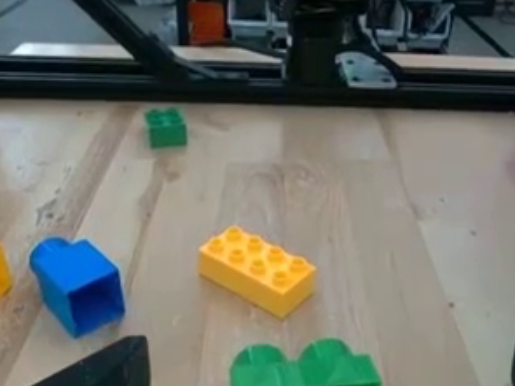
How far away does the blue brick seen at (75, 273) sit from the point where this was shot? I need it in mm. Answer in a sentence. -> The depth is 293 millimetres.
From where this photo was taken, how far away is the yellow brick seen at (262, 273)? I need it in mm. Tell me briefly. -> Somewhere near 317 millimetres.
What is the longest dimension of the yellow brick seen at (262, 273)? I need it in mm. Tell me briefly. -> Around 67 millimetres, longest side.
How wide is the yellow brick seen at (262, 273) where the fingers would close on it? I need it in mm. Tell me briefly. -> Around 34 millimetres across.
